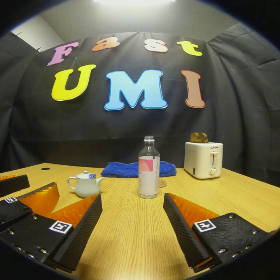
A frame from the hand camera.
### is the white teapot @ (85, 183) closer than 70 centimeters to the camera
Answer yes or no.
Yes

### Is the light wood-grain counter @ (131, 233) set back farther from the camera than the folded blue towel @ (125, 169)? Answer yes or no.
No

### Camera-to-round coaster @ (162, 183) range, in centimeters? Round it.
44 centimeters

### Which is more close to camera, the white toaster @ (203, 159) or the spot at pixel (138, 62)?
The white toaster @ (203, 159)

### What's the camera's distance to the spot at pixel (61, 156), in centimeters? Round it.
67 centimeters

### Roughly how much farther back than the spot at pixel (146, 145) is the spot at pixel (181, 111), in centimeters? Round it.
35 centimeters

